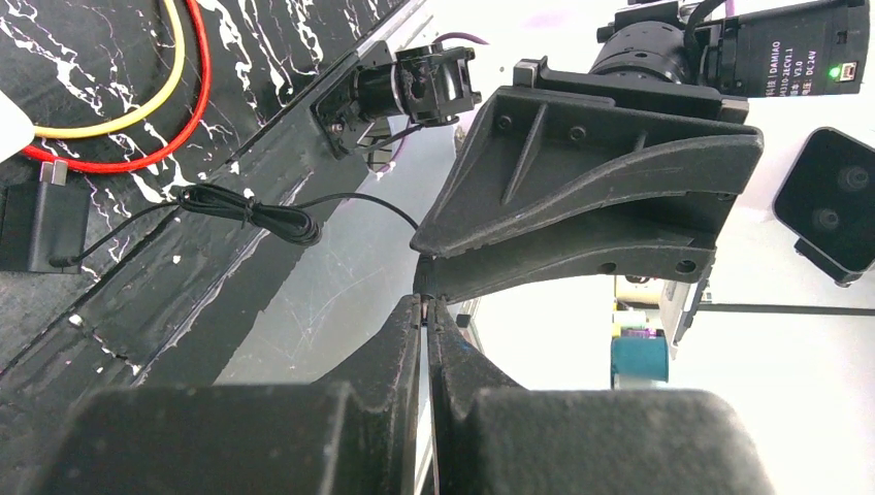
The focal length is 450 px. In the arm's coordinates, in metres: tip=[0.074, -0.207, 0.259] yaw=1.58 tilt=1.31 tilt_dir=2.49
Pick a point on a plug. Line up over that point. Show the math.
Plug: pixel (43, 226)
Spot straight below the gripper: (15, 281)
Error right in the image: about 0.013 m
Error up in the image: about 0.032 m
Image right, in the arm's axes = (cos(yaw), sin(yaw)) = (cos(1.58), sin(1.58)) = (-0.009, 1.000)
Image up, in the arm's axes = (-sin(yaw), cos(yaw)) = (-1.000, -0.009)
Move = error right * image right + error up * image up = 0.013 * (-0.009, 1.000) + 0.032 * (-1.000, -0.009) = (-0.032, 0.013) m
New position = tip + move = (0.074, -0.207) + (-0.032, 0.013) = (0.042, -0.194) m
Length of the move = sqrt((-0.032)^2 + 0.013^2) = 0.035 m
Lined up to begin with (within 0.02 m)? 0.035 >= 0.02, so no
